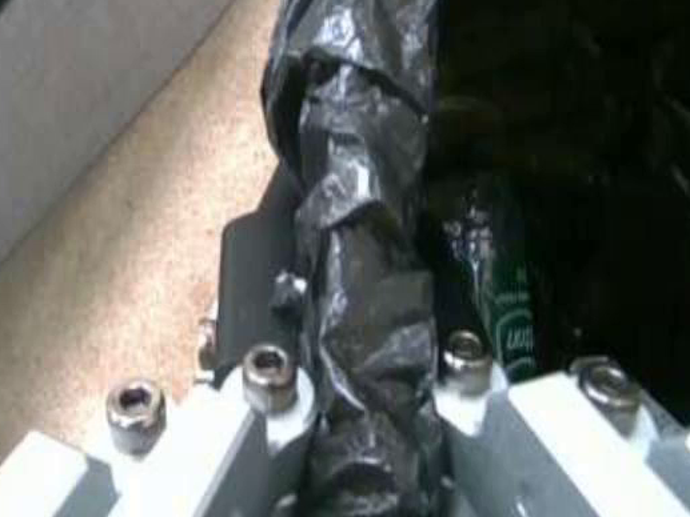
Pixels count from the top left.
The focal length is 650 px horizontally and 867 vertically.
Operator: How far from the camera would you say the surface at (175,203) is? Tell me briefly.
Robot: About 0.631 m from the camera.
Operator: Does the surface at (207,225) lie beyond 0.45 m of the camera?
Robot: Yes
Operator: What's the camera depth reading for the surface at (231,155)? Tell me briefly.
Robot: The depth is 0.638 m.
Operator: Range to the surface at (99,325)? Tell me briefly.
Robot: Somewhere near 0.589 m.
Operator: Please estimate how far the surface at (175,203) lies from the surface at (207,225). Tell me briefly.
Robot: The distance is about 0.047 m.
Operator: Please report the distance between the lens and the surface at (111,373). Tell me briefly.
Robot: The depth is 0.563 m.
